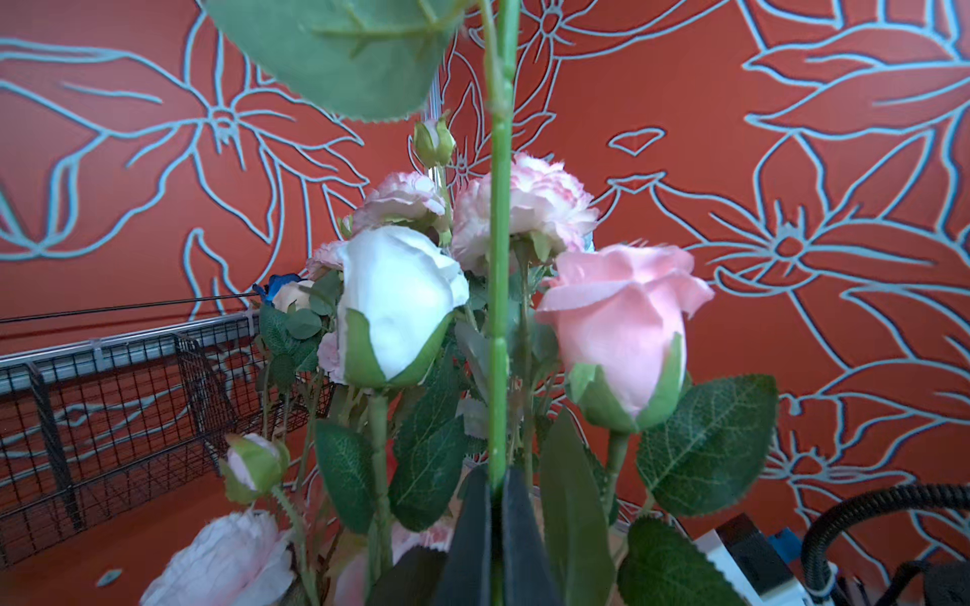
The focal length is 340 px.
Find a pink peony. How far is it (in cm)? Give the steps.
Location: (405, 198)
Endpoints: (363, 204), (442, 198)
Size in pixels = √((442 - 363)² + (204 - 198)²) = 79 px
Physical size ≈ 4.8 cm
Distance from the camera = focal length × physical size / size in pixels = 340 × 4.8 / 79 = 20.7 cm
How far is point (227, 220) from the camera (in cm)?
47.8
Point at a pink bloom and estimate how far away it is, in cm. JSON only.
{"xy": [550, 200], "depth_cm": 14.9}
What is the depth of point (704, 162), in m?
0.51
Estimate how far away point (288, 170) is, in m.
0.54
